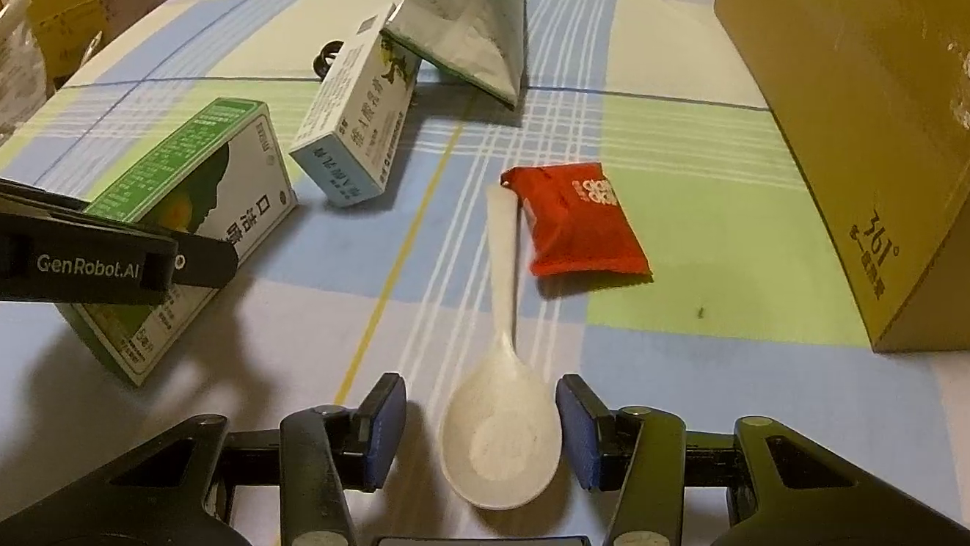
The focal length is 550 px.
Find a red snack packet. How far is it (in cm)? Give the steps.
Position in the image: (581, 216)
Edges: (532, 240), (622, 209)
Size in the image = sqrt((622 - 532)^2 + (240 - 209)^2) = 95 px
True size ≈ 3.8 cm
Distance = focal length * true size / size in the image = 550 * 3.8 / 95 = 22.0 cm
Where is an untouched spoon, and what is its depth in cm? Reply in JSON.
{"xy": [500, 431], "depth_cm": 13.6}
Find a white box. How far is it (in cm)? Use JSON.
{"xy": [357, 128], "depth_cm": 23.2}
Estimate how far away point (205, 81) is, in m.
0.363
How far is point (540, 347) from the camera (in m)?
0.188
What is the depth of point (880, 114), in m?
0.166
